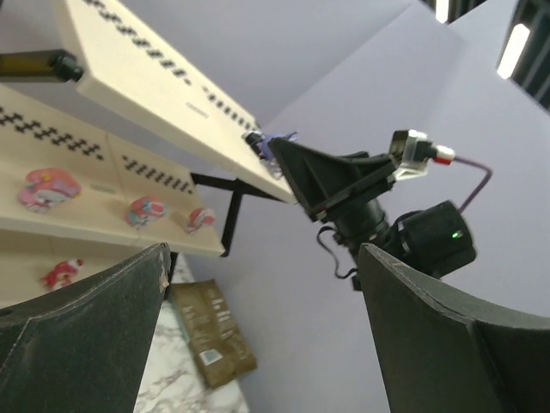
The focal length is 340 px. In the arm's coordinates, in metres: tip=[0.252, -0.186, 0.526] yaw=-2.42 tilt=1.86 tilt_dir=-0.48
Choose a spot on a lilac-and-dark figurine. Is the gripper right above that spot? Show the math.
Lilac-and-dark figurine: pixel (259, 141)
Where the gripper would land: below the image
Gap right in the image ≈ -0.012 m
Gap up in the image ≈ 0.214 m
Image right, in the arm's axes = (cos(yaw), sin(yaw)) = (cos(-2.42), sin(-2.42)) = (-0.751, -0.661)
Image up, in the arm's axes = (-sin(yaw), cos(yaw)) = (0.661, -0.751)
Move = gap right · image right + gap up · image up = -0.012 · (-0.751, -0.661) + 0.214 · (0.661, -0.751) = (0.150, -0.153) m
New position = tip + move = (0.252, -0.186) + (0.150, -0.153) = (0.402, -0.339) m
Length of the move = √(0.150² + (-0.153)²) = 0.214 m
Lined up (within 0.02 m)? 0.214 ≥ 0.02, so no
